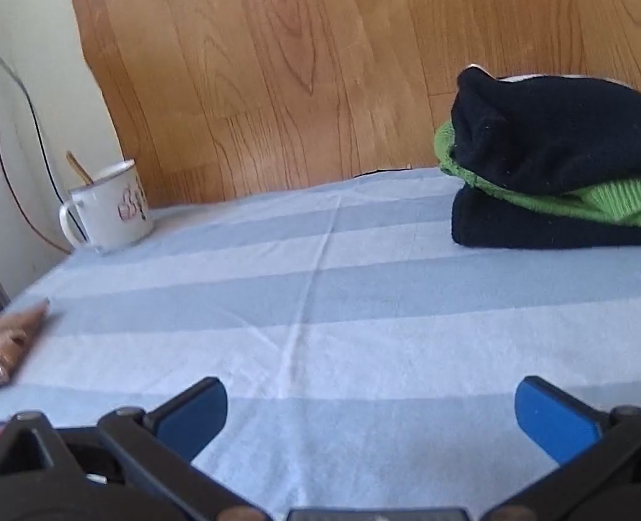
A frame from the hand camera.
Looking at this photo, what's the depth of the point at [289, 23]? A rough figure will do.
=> 444 mm
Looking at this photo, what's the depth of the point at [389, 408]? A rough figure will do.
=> 185 mm
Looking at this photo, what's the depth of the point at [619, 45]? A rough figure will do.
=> 361 mm
